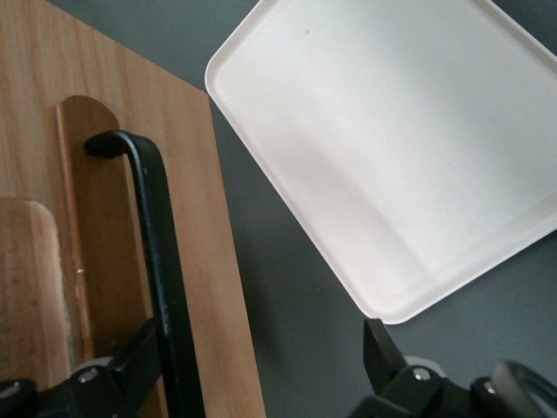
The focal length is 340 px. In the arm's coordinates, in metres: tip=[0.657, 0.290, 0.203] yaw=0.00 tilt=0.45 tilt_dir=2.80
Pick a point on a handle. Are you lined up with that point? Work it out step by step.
Handle: at (175, 339)
Where the gripper would land: (362, 262)
Offset right in the image ≈ -0.011 m
Offset up in the image ≈ 0.007 m, after correcting for the viewing angle (in raw pixels, the point is below the landing spot)
Image right, in the arm's axes = (cos(yaw), sin(yaw)) = (cos(0.00), sin(0.00)) = (1.000, 0.000)
Image up, in the arm's axes = (-sin(yaw), cos(yaw)) = (0.000, 1.000)
Move = offset right × image right + offset up × image up = -0.011 × (1.000, 0.000) + 0.007 × (0.000, 1.000) = (-0.011, 0.007) m
Target = tip + move = (0.657, 0.290) + (-0.011, 0.007) = (0.646, 0.297) m
Distance to move = √((-0.011)² + 0.007²) = 0.013 m
Lined up (within 0.02 m)? 0.013 < 0.02, so yes
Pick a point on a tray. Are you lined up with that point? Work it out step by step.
Tray: at (397, 121)
Where the gripper would land: (362, 262)
Offset right in the image ≈ 0.039 m
Offset up in the image ≈ 0.145 m
Image right, in the arm's axes = (cos(yaw), sin(yaw)) = (cos(0.00), sin(0.00)) = (1.000, 0.000)
Image up, in the arm's axes = (-sin(yaw), cos(yaw)) = (0.000, 1.000)
Move = offset right × image right + offset up × image up = 0.039 × (1.000, 0.000) + 0.145 × (0.000, 1.000) = (0.039, 0.145) m
Target = tip + move = (0.657, 0.290) + (0.039, 0.145) = (0.696, 0.435) m
Distance to move = √(0.039² + 0.145²) = 0.150 m
Lined up (within 0.02 m)? 0.150 ≥ 0.02, so no
